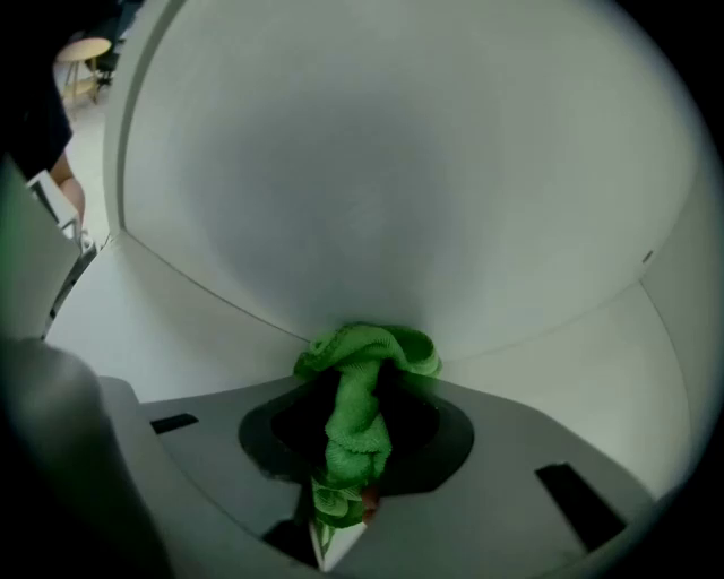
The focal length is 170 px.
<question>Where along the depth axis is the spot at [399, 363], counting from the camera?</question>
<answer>About 9.9cm</answer>
